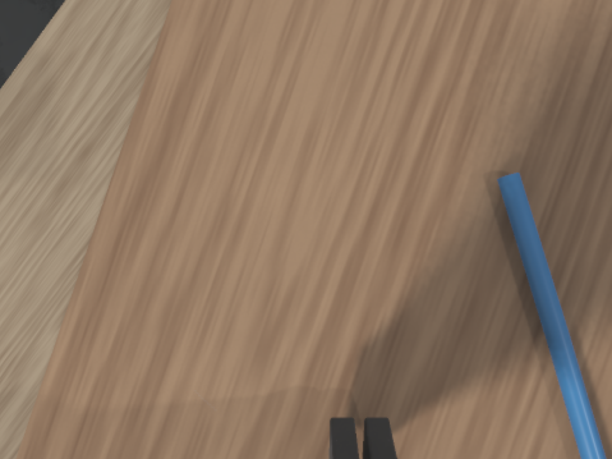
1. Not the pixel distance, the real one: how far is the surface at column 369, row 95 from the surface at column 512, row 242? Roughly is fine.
0.05 m
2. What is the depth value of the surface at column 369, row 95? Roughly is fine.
0.14 m
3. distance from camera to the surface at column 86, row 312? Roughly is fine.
0.15 m
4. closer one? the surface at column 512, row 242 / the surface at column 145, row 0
The surface at column 512, row 242
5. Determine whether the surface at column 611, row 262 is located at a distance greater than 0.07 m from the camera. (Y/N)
Y
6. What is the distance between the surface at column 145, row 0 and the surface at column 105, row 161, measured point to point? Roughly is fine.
0.05 m
